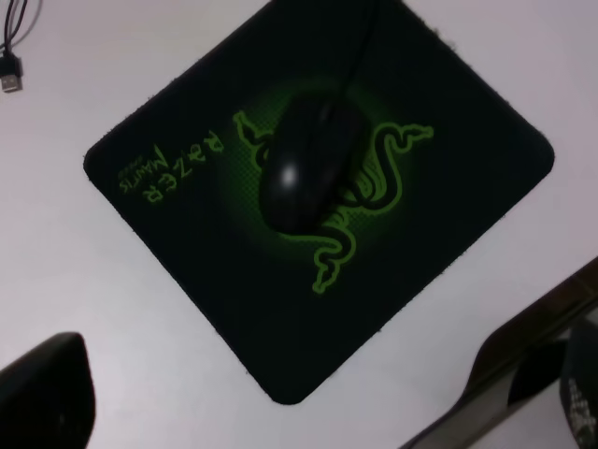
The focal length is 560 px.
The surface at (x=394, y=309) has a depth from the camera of 40.4 centimetres.
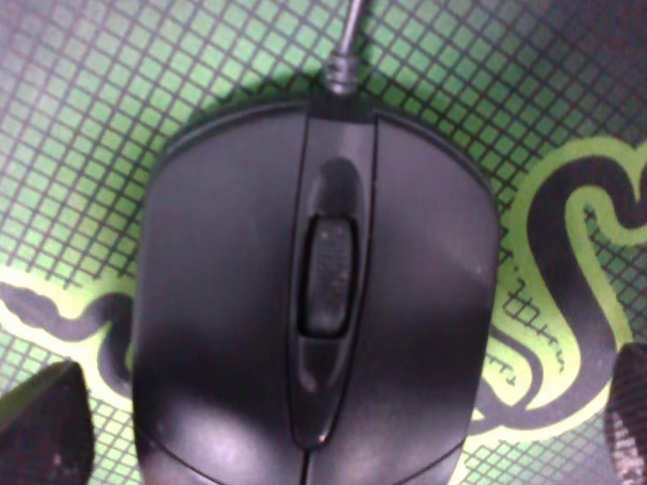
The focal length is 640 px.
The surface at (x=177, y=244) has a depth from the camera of 9.9 centimetres.
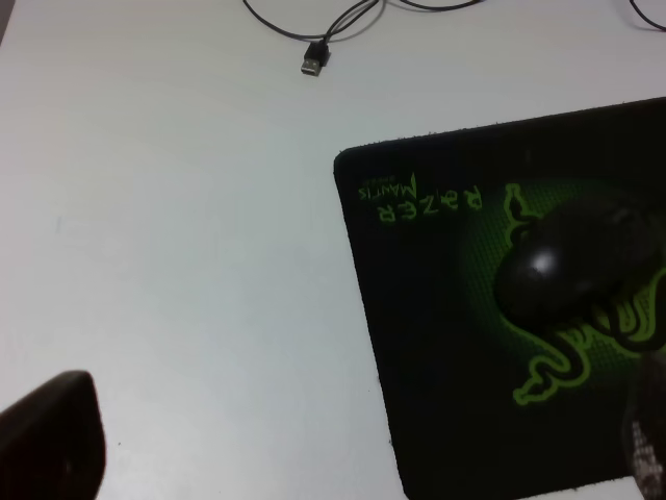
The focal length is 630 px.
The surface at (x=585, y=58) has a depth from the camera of 49.4 centimetres.
